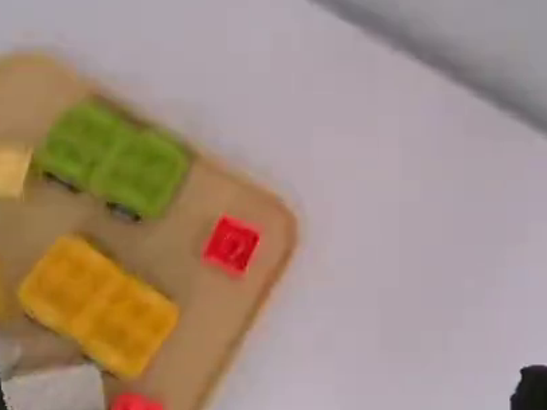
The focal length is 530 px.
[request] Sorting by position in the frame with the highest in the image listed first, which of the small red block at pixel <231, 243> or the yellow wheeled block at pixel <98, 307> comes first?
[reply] the small red block
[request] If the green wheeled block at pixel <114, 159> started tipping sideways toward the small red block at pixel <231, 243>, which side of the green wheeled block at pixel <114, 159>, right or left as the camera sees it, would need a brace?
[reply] right
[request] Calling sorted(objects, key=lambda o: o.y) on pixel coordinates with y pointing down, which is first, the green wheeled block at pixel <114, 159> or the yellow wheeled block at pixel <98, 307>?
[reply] the green wheeled block
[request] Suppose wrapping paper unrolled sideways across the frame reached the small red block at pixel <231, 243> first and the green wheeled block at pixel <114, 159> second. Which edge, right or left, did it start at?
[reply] right
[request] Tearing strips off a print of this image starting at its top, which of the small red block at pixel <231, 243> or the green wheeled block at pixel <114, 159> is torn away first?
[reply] the green wheeled block
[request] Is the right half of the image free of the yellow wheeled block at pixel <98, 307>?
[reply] yes
